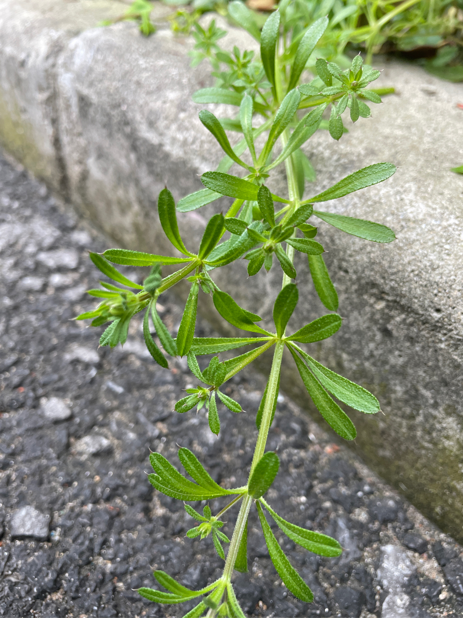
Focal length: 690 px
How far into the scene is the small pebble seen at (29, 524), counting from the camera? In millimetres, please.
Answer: 229 mm
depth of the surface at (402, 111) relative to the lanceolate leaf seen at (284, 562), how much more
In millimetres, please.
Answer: 90 mm
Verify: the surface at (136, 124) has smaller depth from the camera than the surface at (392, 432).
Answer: no
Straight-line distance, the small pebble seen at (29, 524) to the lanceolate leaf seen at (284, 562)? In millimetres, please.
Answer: 93 mm
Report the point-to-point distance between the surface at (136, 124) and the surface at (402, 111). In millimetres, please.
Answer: 114 mm
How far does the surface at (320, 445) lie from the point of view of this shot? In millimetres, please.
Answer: 269 mm
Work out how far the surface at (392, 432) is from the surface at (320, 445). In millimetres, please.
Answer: 37 mm
